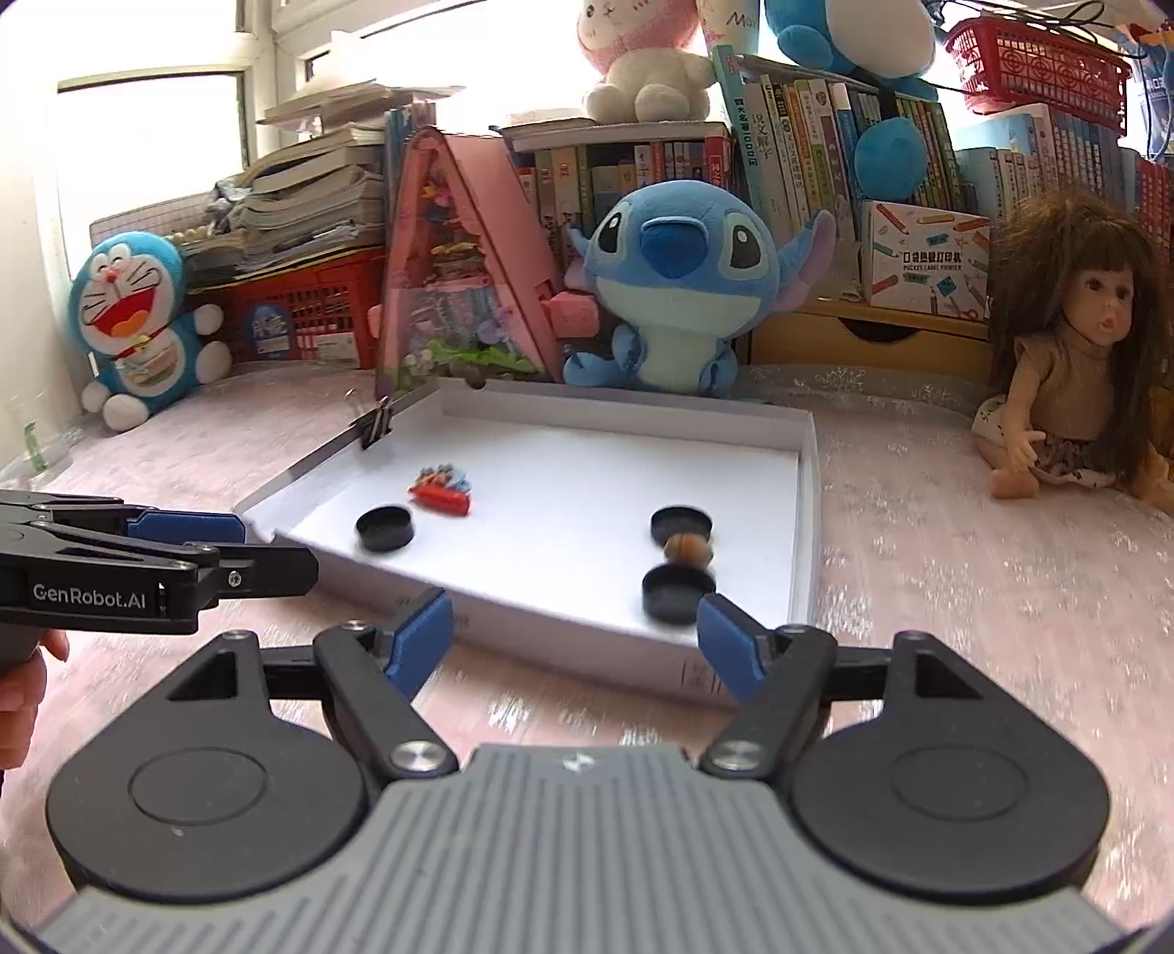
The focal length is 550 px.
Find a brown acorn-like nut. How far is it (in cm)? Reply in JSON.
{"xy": [682, 548], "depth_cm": 26.0}
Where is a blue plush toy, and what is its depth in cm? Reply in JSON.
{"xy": [682, 260], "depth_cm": 34.7}
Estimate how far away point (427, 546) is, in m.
0.292
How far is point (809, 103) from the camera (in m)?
0.401
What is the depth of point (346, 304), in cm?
55.2
